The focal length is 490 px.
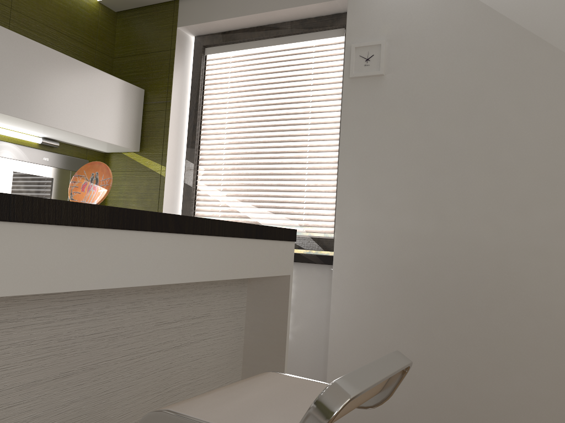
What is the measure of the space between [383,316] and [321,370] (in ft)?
1.66

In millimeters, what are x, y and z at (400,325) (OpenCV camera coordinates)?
(573, 555, 2382)

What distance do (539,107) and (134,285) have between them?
6.29 feet

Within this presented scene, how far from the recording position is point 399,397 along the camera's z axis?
2355mm

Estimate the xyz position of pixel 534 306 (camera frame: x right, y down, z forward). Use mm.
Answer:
(1102, 415, 2136)

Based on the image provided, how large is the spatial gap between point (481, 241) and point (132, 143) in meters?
2.26

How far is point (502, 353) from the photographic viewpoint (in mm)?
2176

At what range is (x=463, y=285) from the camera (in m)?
2.27

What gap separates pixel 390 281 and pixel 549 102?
1086mm

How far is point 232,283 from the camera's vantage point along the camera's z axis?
2041 mm

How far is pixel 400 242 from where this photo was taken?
242 cm

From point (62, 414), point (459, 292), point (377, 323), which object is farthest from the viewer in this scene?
point (377, 323)

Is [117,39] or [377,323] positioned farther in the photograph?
[117,39]

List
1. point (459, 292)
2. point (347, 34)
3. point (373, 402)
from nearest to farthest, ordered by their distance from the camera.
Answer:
point (373, 402) → point (459, 292) → point (347, 34)

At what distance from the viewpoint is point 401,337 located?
238 centimetres

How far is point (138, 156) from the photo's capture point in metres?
3.36

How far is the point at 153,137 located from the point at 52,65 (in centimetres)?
79

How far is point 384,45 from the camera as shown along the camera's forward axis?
2.51 meters

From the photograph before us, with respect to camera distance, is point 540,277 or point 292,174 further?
point 292,174

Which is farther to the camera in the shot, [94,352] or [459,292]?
[459,292]

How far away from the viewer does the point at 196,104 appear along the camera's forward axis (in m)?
3.38

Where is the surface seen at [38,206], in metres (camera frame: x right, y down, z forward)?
(-0.49, -0.01, 0.98)

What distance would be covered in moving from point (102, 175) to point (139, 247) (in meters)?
0.59
